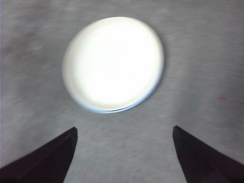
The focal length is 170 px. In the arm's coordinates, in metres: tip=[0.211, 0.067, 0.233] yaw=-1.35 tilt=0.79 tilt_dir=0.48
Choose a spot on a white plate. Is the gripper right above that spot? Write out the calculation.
White plate: at (112, 63)
Going straight down, the gripper lands at: (154, 150)
Error right in the image ≈ -0.079 m
Error up in the image ≈ 0.184 m
Image right, in the arm's axes = (cos(yaw), sin(yaw)) = (cos(-1.35), sin(-1.35)) = (0.219, -0.976)
Image up, in the arm's axes = (-sin(yaw), cos(yaw)) = (0.976, 0.219)
Move = error right × image right + error up × image up = -0.079 × (0.219, -0.976) + 0.184 × (0.976, 0.219) = (0.162, 0.117) m
New position = tip + move = (0.211, 0.067) + (0.162, 0.117) = (0.373, 0.184) m
Length of the move = √(0.162² + 0.117²) = 0.200 m
Lined up (within 0.02 m)? 0.200 ≥ 0.02, so no
